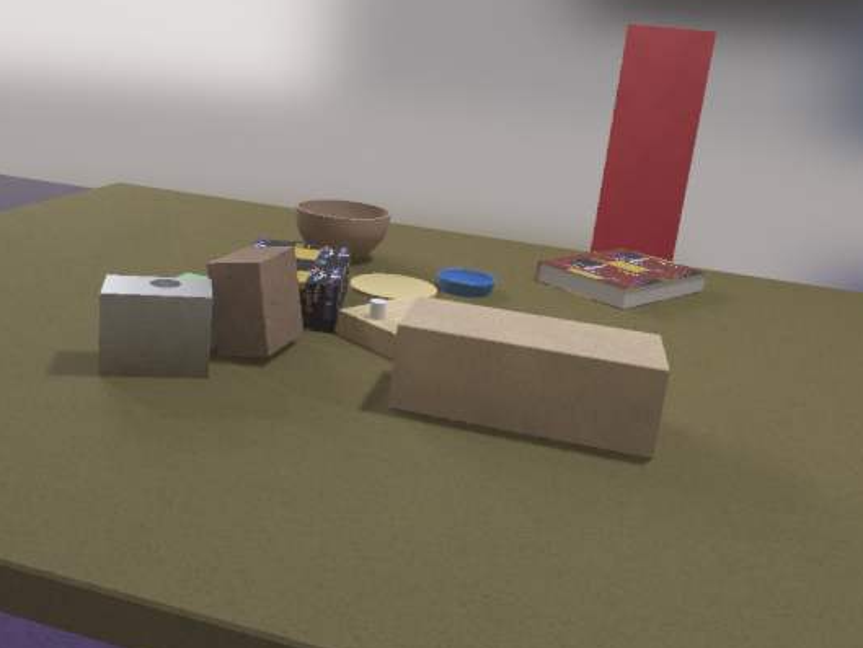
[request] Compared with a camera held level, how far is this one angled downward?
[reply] Roughly 18°.
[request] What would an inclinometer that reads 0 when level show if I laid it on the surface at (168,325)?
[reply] Roughly 90°.
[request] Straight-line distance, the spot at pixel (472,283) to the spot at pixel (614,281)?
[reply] Roughly 15.4 centimeters.
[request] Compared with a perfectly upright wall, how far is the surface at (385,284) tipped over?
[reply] Roughly 90°.
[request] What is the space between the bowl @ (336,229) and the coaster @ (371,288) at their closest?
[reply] Roughly 4.2 centimeters.
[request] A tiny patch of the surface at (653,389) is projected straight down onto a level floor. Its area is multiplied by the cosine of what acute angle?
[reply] Roughly 90°.
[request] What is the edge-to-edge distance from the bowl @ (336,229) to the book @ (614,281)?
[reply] Roughly 17.9 centimeters.
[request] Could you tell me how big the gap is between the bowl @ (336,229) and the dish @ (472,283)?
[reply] Roughly 8.7 centimeters.
